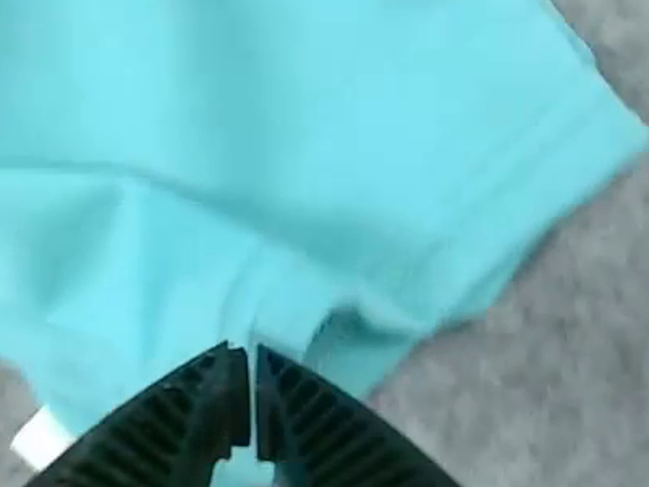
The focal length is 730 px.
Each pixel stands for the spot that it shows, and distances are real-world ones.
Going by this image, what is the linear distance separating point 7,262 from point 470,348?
11.7 cm

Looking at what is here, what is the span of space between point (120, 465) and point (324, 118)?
0.097 m

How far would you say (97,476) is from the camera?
0.309 feet

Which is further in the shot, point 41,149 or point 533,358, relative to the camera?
point 533,358

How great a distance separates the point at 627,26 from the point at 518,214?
0.160ft

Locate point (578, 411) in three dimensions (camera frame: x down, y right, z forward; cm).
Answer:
(4.6, 6.9, 20.3)

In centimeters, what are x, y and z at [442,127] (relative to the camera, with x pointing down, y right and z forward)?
(-2.7, 2.8, 17.5)

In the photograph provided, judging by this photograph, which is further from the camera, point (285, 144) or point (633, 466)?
point (633, 466)

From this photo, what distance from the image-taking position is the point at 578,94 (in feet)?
0.581

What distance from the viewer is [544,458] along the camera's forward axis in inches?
8.11

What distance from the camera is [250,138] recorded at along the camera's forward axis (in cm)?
16.8

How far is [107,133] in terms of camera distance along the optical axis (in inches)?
6.49

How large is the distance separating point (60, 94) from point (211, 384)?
3.26 inches

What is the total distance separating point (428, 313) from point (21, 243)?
9.5 centimetres

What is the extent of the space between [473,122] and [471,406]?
0.077 metres

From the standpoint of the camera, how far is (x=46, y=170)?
0.163 meters

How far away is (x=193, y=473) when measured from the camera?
0.101m

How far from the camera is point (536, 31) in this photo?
17.2cm

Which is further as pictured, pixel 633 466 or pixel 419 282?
pixel 633 466

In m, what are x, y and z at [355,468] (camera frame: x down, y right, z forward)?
(0.031, 0.004, 0.100)

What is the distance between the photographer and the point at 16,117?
0.163m
